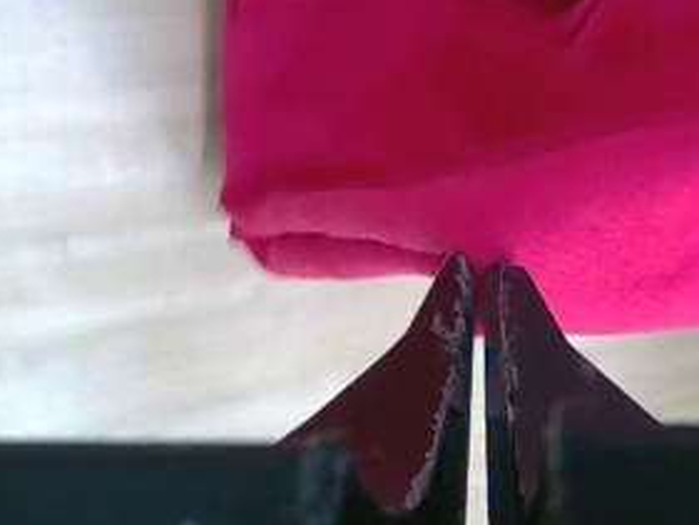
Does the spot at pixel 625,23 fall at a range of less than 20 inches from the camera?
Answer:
yes
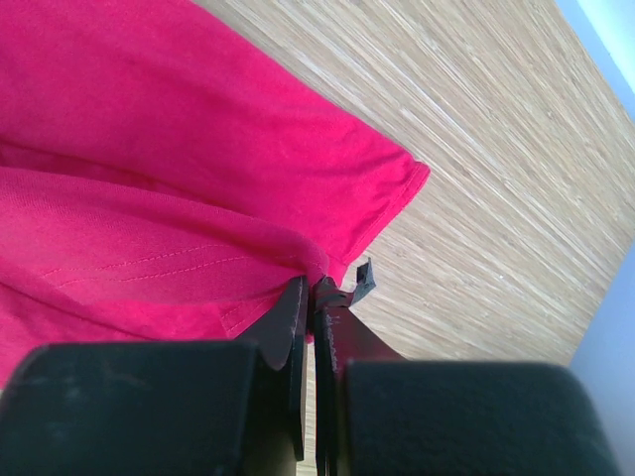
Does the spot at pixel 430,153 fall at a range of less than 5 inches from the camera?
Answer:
no
